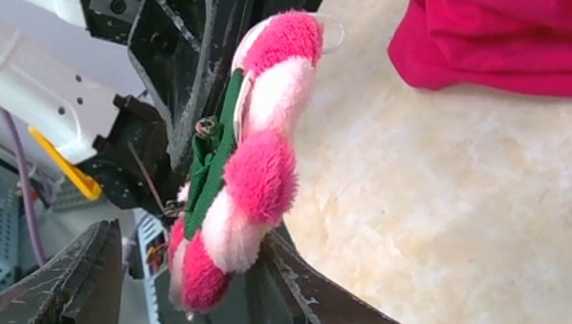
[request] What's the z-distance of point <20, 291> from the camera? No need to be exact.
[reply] 9 cm.
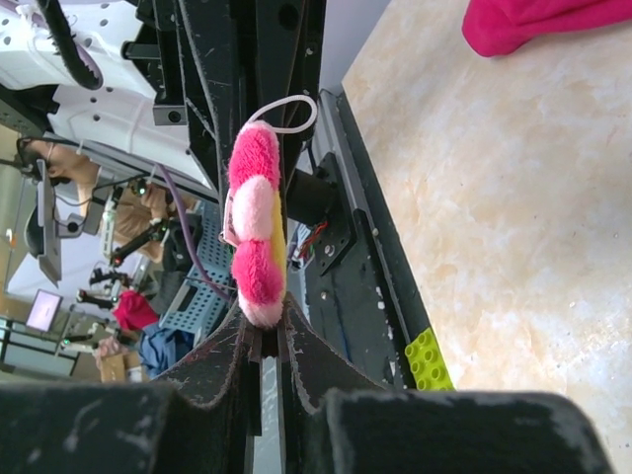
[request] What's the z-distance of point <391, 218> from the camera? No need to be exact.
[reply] 44 cm.
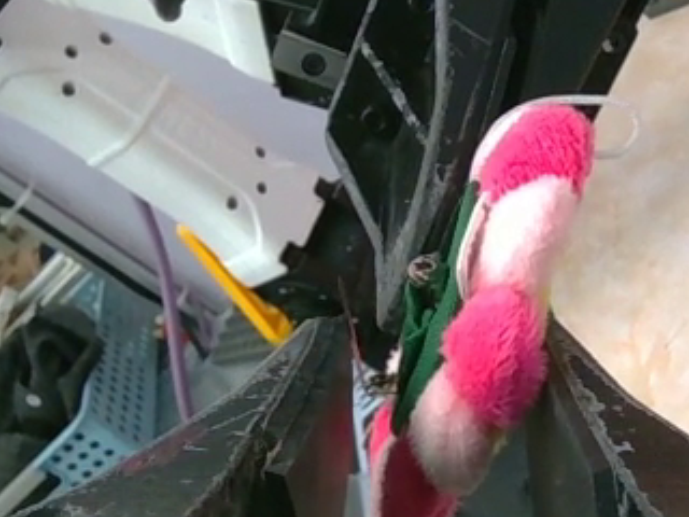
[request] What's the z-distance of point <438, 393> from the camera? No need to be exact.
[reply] 12 cm.
